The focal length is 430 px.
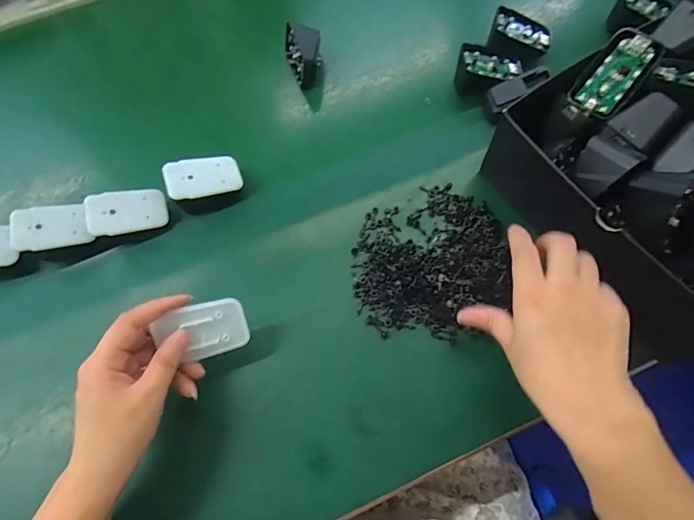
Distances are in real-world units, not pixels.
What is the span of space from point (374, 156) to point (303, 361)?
0.734 ft

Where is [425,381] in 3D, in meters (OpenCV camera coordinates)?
(0.067, 0.104, 0.368)

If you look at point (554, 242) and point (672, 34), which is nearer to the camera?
point (554, 242)

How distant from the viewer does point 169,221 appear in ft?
1.375

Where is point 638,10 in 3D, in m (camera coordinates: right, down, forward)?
(0.317, -0.272, 0.465)

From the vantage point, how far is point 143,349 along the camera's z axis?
1.075ft

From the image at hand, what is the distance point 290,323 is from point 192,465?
0.447 ft

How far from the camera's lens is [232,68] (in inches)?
31.99

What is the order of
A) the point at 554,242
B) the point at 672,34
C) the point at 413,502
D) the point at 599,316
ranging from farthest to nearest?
the point at 413,502, the point at 672,34, the point at 554,242, the point at 599,316

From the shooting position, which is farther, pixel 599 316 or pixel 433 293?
pixel 433 293

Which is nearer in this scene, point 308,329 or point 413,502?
point 308,329

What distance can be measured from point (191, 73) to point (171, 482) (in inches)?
27.84

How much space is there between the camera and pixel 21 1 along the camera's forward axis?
21.79 inches

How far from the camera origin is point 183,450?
0.347 m

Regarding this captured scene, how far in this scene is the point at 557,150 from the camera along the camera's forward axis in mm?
348

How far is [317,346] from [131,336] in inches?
5.82

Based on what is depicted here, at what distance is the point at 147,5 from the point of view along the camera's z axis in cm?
67.6

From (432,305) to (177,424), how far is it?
237 mm

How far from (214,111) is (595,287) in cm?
79.1

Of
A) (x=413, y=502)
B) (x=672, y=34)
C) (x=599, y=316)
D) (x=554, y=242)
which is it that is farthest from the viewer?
(x=413, y=502)

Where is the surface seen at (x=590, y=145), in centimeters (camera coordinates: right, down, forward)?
(19.0, -8.9, 33.4)

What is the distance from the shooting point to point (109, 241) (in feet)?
1.344

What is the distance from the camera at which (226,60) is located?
79.4cm
